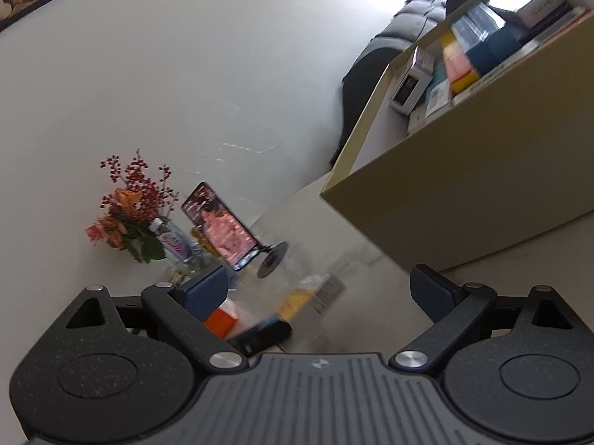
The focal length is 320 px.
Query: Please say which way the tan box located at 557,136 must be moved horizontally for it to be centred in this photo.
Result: left
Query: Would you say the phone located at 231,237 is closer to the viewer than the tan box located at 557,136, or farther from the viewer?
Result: farther
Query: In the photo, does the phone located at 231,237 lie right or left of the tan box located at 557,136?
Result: left
